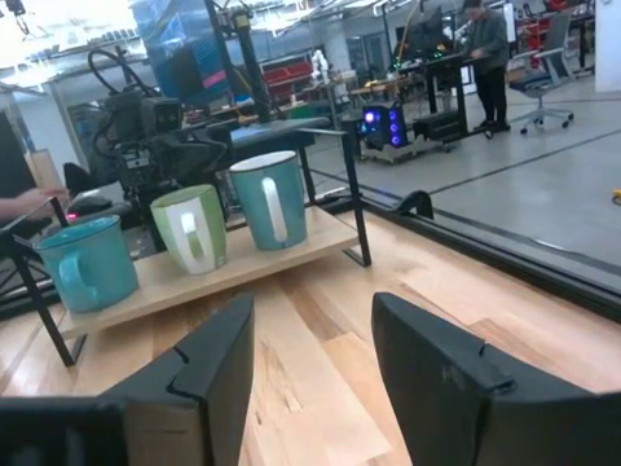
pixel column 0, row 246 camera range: 673mm.
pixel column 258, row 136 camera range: 1122mm.
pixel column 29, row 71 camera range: 4093mm.
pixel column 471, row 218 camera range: 2958mm.
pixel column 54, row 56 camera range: 4116mm.
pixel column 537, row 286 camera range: 454mm.
